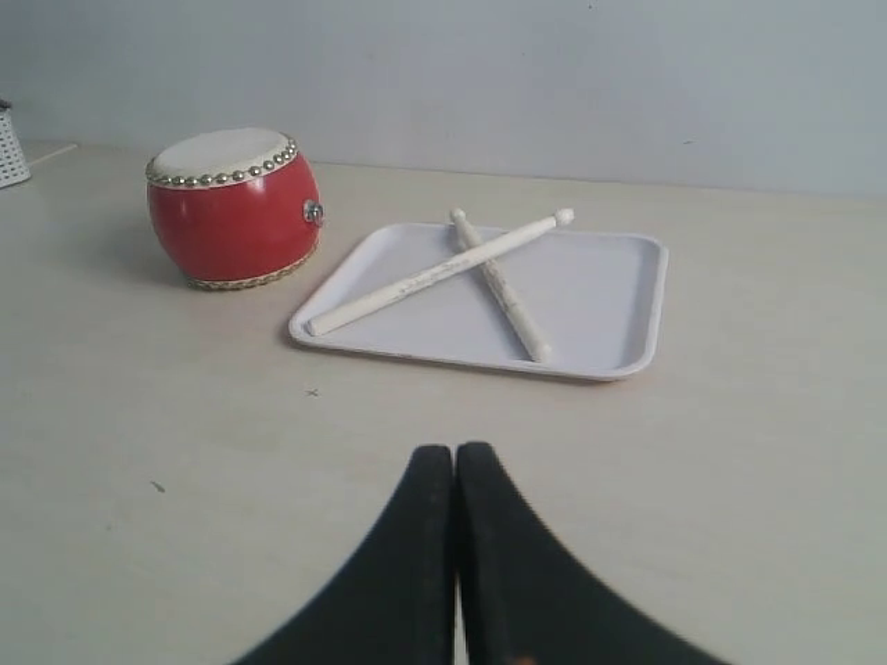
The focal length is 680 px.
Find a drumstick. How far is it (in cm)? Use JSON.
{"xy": [509, 241], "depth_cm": 54.9}
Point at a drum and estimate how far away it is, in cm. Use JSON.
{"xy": [236, 208], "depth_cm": 54.5}
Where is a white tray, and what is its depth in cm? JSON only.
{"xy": [592, 287], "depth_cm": 52.8}
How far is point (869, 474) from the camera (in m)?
0.353
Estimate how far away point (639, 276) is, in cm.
53.5
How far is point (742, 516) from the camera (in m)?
0.339
